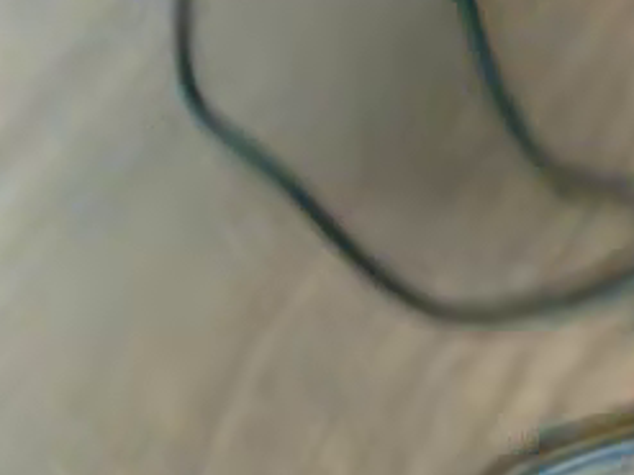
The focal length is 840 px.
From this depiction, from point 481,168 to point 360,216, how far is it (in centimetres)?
4.0

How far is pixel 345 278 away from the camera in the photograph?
0.26 meters

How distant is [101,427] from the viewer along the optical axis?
283mm

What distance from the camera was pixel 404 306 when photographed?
0.25 metres

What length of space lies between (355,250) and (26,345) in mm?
129

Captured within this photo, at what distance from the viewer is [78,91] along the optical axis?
0.32 meters

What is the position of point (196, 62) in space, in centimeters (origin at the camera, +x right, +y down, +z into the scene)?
(-4.1, -6.0, 29.8)

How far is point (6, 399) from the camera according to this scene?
302mm

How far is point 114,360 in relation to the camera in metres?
0.29

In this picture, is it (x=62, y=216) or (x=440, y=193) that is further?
(x=62, y=216)

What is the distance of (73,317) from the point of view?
0.30 metres

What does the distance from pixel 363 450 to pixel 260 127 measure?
111 millimetres

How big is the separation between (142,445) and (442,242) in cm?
12.0

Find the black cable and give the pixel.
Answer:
[563,301]

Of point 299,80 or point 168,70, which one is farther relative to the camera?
point 168,70

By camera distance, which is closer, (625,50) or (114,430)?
(625,50)

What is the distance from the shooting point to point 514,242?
0.24m

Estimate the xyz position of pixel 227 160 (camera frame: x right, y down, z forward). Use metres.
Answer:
(-0.030, -0.025, 0.284)
